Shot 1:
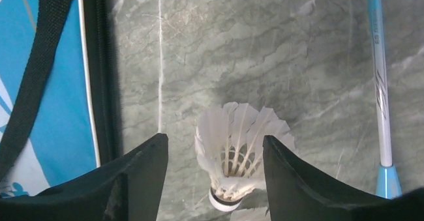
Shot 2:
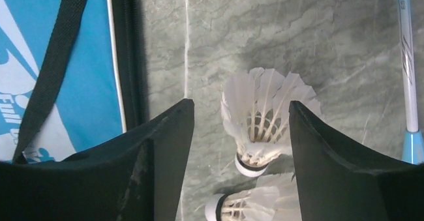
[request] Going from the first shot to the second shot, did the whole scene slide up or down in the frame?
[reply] Up.
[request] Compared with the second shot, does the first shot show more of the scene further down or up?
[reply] Up.
